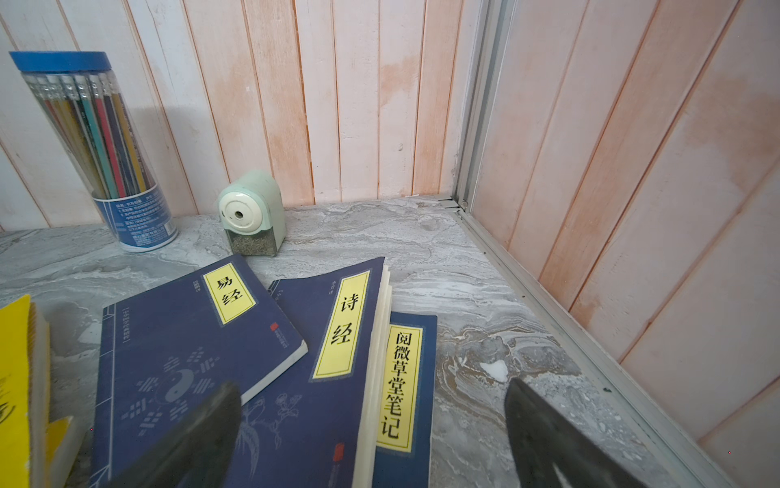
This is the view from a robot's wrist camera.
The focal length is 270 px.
Operator: gap between jaw tips and the navy book @ x=204, y=331?
Options: 20.9cm | 40.5cm
Robot: 20.9cm
Operator: What's the sideways correction so the jaws line up with the cover @ x=296, y=443?
Options: right by 4.4cm | left by 4.4cm
Robot: left by 4.4cm
Operator: How far are the fingers' ends from the yellow label @ x=337, y=353?
Options: 6.0cm | 10.1cm
Robot: 10.1cm
Operator: Depth reading at the cover @ x=296, y=443?
Options: 27.9cm | 15.1cm
Robot: 15.1cm
Operator: Per the end effector's camera, does it need to go up or down to point at the cover @ x=296, y=443?
Options: up | down
Robot: down
